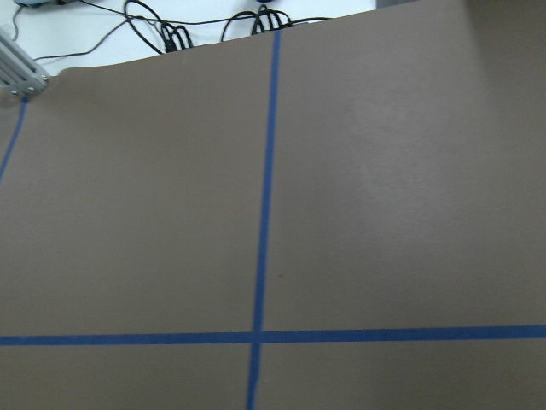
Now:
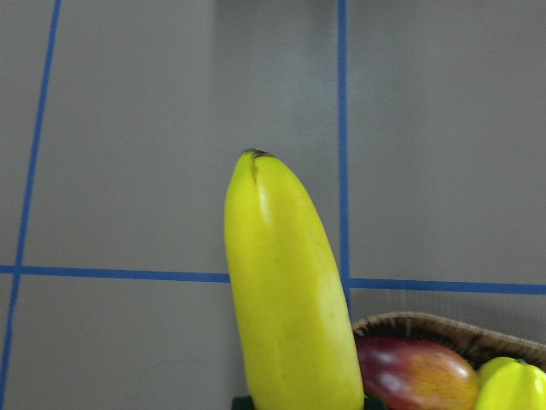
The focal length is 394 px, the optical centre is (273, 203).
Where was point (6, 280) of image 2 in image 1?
[241, 354]
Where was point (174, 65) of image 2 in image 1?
[421, 82]
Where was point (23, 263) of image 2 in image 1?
[263, 329]
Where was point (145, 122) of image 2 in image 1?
[400, 145]
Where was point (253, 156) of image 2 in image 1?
out of view
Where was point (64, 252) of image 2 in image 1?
[321, 310]
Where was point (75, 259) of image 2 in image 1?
[339, 318]
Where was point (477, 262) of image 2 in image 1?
out of view
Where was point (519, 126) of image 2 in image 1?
out of view
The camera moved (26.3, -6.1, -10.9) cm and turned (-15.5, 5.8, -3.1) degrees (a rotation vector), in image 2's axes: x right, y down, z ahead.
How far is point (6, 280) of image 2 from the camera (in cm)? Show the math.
Match in image 1: (241, 354)
Lens distortion: small
With the camera's turn undone = (241, 354) rotated by (15.5, -5.8, 3.1) degrees = (198, 239)
Disparity in x = 198 - 6 = 192 px
Pixels from centre = 198 - 273 = -75 px
Depth = (focal length * move right - pixels from centre * move ahead) / disparity = (394 * 26.3 - (-75) * (-10.9)) / 192 = (10362.2 - 817.5) / 192 = 9544.7 / 192 = 49.7 cm
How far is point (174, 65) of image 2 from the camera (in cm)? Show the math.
Match in image 1: (421, 82)
Lens distortion: small
With the camera's turn undone = (421, 82) rotated by (15.5, -5.8, 3.1) degrees = (402, -33)
Disparity in x = 402 - 174 = 228 px
Pixels from centre = 402 - 273 = 129 px
Depth = (focal length * move right - pixels from centre * move ahead) / disparity = (394 * 26.3 - 129 * (-10.9)) / 228 = (10362.2 - (-1406.1)) / 228 = 11768.3 / 228 = 51.6 cm
